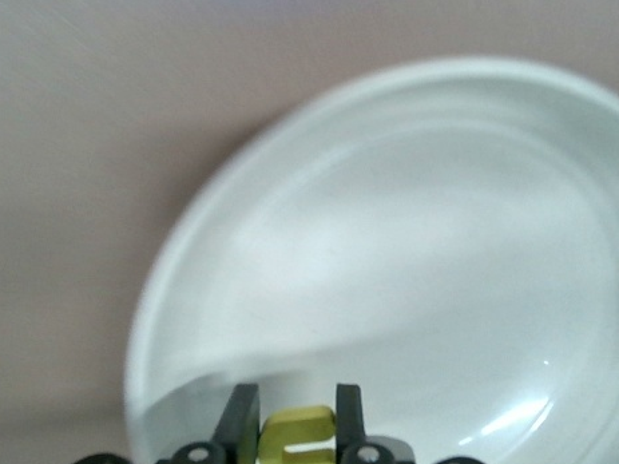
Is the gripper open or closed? The gripper appears to be closed on a yellow-green piece.
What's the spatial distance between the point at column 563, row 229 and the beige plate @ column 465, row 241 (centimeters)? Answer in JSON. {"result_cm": 3.6}
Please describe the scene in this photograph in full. A large, pale, glossy round dish rests on a plain brownish-grey surface and extends past the right side of the frame. Black gripper parts appear at the bottom edge, with a yellow-green piece between two dark upright fingers. The image is somewhat blurred, and bright reflections are visible on the dish.
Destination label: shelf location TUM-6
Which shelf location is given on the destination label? Shelf location TUM-6.
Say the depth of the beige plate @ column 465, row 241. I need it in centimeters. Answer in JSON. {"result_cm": 17.6}
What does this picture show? The picture shows a close view of a pale round dish on a brownish-grey surface, with a black gripper and a yellow-green piece at the bottom edge.
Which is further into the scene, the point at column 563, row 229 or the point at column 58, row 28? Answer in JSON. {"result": "point at column 563, row 229"}
